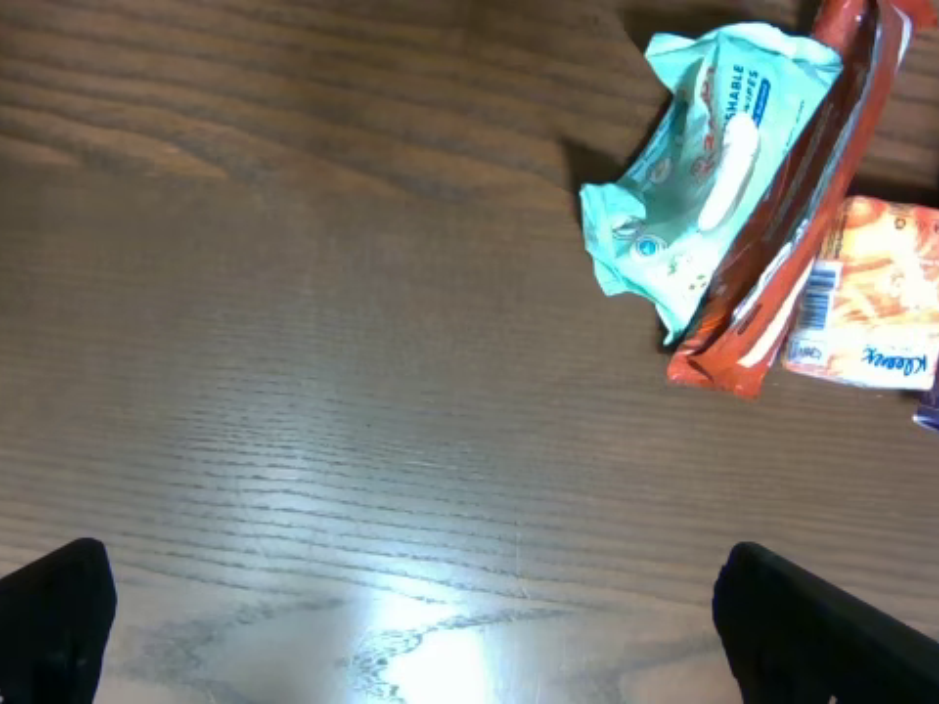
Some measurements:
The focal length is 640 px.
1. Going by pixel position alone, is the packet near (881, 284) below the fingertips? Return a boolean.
False.
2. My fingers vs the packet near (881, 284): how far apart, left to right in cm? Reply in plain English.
Lining my fingers up with the packet near (881, 284) takes a sideways move of 18.8 cm right.
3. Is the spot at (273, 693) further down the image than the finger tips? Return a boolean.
True.
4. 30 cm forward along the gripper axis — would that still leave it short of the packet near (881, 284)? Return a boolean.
False
